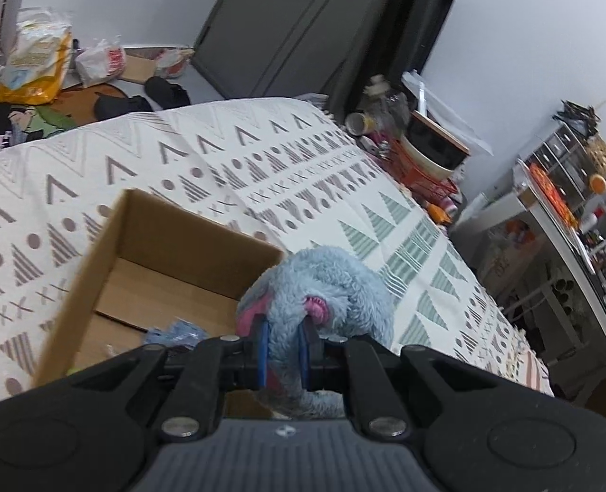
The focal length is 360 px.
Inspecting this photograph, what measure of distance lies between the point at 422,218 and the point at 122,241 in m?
0.591

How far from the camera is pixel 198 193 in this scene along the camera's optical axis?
42.8cm

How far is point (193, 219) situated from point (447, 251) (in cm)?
56.6

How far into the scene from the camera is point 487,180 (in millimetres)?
1042

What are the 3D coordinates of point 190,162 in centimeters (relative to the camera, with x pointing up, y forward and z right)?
(11.1, 44.8, -15.0)

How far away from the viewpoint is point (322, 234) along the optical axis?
1.695ft

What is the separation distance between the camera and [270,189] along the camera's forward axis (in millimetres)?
519

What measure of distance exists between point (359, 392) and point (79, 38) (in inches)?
57.26

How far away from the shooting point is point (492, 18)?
2.719 ft

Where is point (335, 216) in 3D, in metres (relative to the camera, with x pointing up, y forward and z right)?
(0.047, 0.559, 0.052)

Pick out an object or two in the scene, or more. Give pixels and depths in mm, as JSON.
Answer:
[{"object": "cluttered shelf", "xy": [573, 217], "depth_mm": 763}, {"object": "blue plush toy", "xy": [322, 293], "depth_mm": 144}, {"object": "dark wardrobe", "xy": [289, 16], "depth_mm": 1203}, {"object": "open cardboard box", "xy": [173, 263], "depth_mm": 330}, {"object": "patterned bedspread", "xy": [50, 206], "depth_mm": 302}]

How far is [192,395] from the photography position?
0.229 feet

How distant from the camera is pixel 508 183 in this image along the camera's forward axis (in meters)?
0.977

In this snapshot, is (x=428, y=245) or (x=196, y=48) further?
(x=196, y=48)

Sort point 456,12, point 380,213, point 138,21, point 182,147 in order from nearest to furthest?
1. point 182,147
2. point 380,213
3. point 456,12
4. point 138,21

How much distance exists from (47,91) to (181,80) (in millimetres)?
644

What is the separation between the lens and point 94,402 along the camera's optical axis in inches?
2.35

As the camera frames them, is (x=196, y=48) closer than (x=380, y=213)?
No
